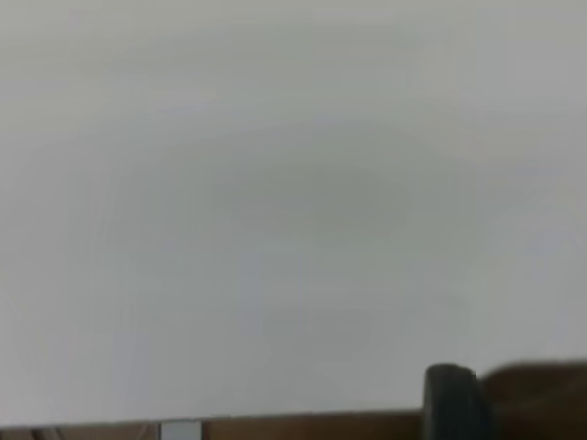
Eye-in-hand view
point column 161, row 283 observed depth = 471 millimetres
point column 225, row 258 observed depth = 475 millimetres
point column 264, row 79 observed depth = 515 millimetres
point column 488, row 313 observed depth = 459 millimetres
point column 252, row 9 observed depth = 533 millimetres
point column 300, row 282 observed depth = 468 millimetres
